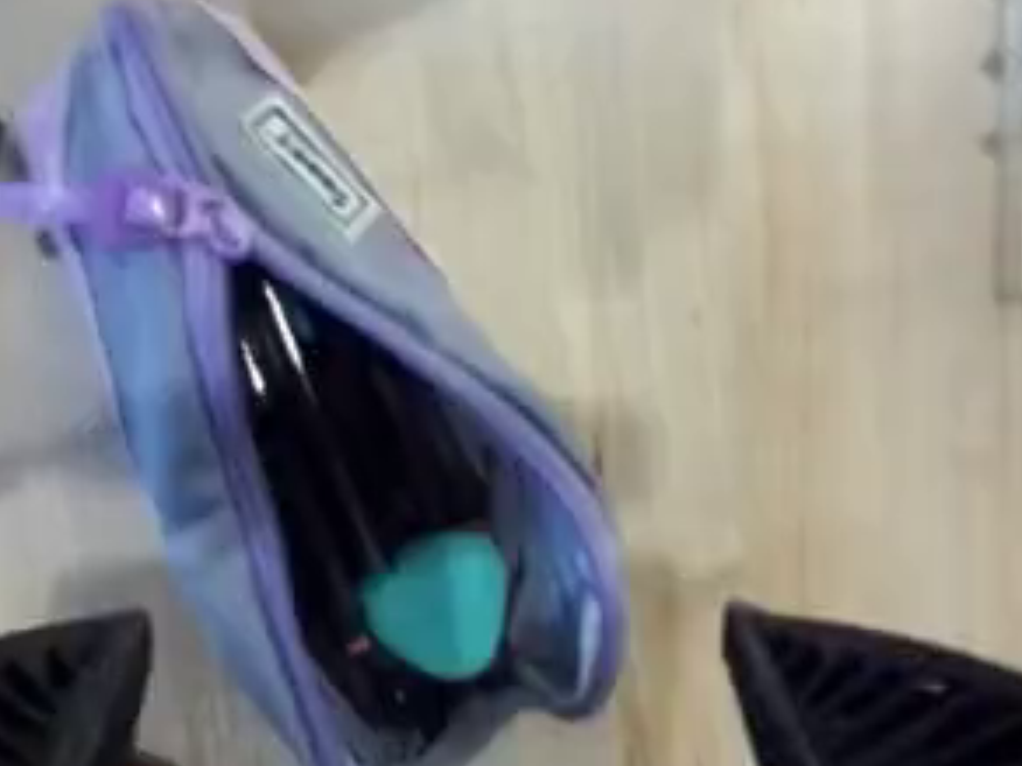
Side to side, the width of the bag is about 8.7cm.
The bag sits 28.4cm from the camera.
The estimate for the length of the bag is 21.0cm.
